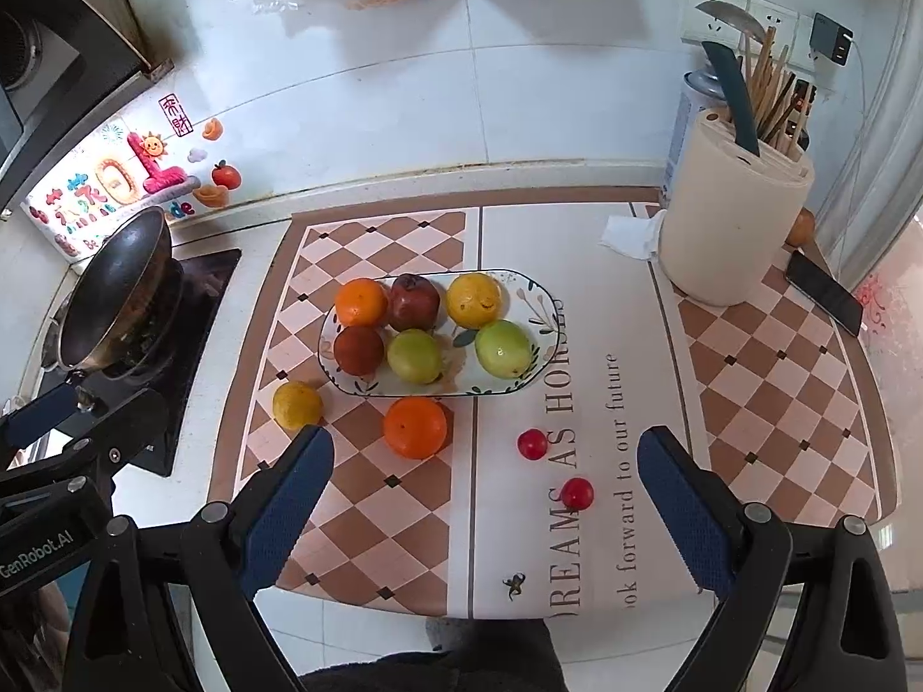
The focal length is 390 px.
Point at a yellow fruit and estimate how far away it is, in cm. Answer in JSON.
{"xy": [474, 296], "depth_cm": 40.7}
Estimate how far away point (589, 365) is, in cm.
42.1
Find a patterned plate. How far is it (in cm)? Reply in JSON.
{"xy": [527, 301], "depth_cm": 45.4}
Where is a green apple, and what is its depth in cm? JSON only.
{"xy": [502, 344], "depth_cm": 38.3}
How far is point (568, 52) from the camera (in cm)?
40.0
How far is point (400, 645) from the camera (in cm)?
83.8
